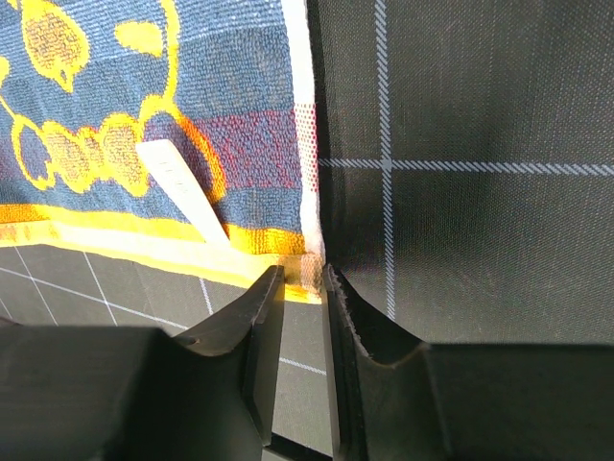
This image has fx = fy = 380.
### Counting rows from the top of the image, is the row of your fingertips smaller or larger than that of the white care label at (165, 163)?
larger

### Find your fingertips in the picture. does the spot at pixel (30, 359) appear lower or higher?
lower

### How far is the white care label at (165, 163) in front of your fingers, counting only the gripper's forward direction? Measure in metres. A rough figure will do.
0.03 metres

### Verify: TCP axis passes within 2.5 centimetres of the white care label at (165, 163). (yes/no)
no

